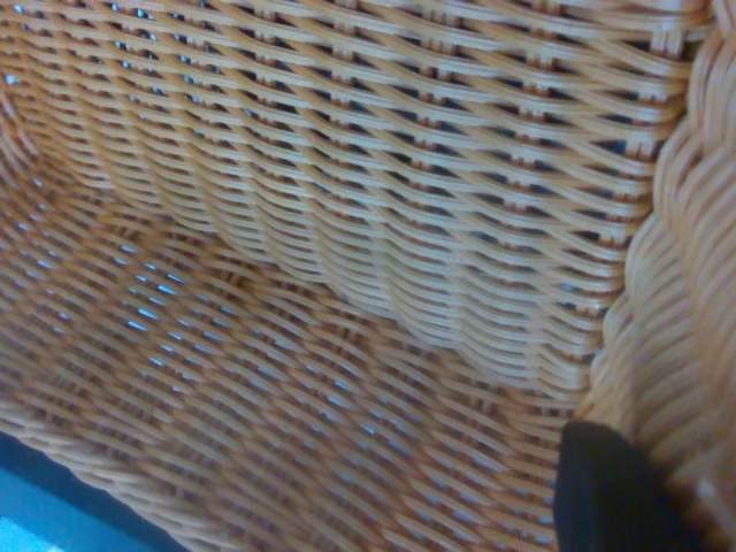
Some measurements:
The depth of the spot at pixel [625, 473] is 100 mm.
